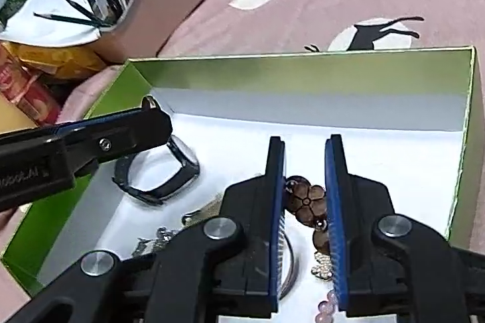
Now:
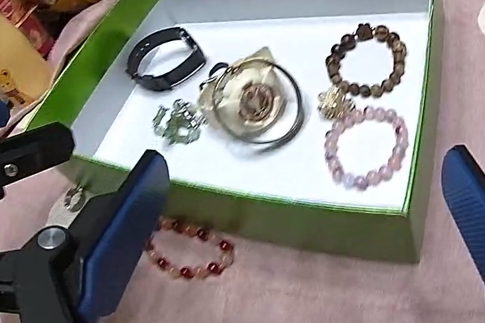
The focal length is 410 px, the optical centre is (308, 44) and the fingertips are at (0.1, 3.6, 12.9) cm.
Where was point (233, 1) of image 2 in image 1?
[235, 101]
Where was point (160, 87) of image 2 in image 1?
[149, 201]
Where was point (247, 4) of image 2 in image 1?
[250, 105]
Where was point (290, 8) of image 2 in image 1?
[299, 114]
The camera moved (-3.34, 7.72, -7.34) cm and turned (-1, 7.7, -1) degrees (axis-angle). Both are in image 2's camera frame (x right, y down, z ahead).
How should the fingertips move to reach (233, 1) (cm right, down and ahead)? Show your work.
Same point in image 1: (235, 101)
Lens distortion: small
Corrected for the turn = (235, 101) rotated by (1, -7.7, 1) degrees = (176, 94)
Disparity in y = 94 - 1 = 93 px
Pixels from centre = 94 - 44 = 50 px
Depth = (focal length * move down - pixels from centre * move ahead) / disparity = (410 * 7.72 - 50 * (-7.34)) / 93 = (3165.2 - (-367)) / 93 = 3532.2 / 93 = 38.0 cm
Right of the camera = (x - centre x) * depth / focal length = (233 - 308) * 38.0 / 410 = -7.0 cm
Down from the camera = (y - centre y) * depth / focal length = (1 - 44) * 38.0 / 410 = -4.0 cm
Offset = (right, down, depth) - fingertips = (-7.0, -4.0, 38.0) - (0.1, 3.6, 12.9) = (-7.1, -7.6, 25.1) cm
Between the fingers? no
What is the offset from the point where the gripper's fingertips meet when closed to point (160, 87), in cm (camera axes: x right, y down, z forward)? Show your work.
Same point in image 1: (149, 201)
Lens distortion: too large to triangulate
Depth by eye ~ 34.2 cm
Right of the camera ~ -13.0 cm
Down from the camera ~ 3.8 cm
Offset = (right, down, depth) - fingertips = (-13.0, 3.8, 34.2) - (0.1, 3.6, 12.9) = (-13.1, 0.2, 21.3) cm
Between the fingers? no
